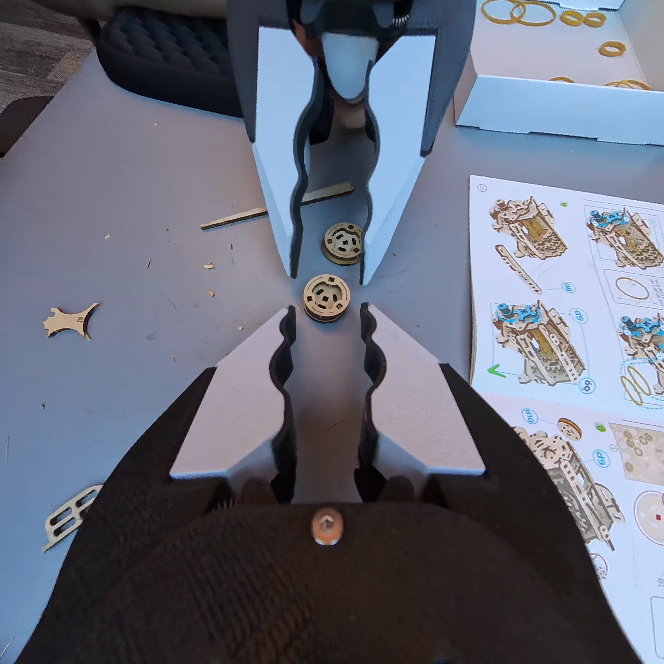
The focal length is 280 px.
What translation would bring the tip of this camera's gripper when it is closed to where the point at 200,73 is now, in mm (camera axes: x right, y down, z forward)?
(-92, -170, 45)

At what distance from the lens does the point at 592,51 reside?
0.822 ft

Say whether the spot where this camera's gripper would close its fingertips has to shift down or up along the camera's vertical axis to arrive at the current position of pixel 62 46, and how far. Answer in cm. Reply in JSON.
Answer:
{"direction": "up", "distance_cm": 133.2}

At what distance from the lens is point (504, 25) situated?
259 mm

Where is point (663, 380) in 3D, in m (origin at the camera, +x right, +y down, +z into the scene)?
(0.179, 0.026, 0.150)

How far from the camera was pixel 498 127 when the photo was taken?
21.4cm

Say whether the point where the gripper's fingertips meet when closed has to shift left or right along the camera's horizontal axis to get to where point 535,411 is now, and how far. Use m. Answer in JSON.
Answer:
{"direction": "right", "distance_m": 0.109}

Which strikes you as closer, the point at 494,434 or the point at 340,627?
the point at 340,627

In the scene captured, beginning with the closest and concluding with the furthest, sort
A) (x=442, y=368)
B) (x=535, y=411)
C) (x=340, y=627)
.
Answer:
(x=340, y=627) → (x=442, y=368) → (x=535, y=411)

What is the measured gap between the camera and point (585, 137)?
21.7cm

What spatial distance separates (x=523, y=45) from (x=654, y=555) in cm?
38.1

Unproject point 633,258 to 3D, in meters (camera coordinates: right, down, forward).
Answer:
(0.196, -0.048, 0.182)

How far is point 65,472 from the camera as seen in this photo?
0.133 meters

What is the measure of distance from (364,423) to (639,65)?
1.325ft

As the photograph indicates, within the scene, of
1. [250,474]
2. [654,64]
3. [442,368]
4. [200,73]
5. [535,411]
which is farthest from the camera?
[654,64]

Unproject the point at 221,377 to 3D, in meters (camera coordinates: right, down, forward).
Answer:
(-0.035, 0.015, 0.089)

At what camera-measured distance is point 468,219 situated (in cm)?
18.9

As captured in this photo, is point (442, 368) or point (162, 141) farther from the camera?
point (162, 141)

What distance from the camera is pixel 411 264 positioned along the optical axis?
177 millimetres

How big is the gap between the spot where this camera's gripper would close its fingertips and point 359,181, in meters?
0.105

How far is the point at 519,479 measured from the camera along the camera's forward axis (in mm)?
61

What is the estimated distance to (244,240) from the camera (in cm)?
17.8

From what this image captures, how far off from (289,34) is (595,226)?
21.6 centimetres

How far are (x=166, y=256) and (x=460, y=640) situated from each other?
20.1 cm

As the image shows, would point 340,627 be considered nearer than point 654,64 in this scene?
Yes

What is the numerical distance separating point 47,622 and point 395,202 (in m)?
0.156

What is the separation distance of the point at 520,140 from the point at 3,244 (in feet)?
1.186
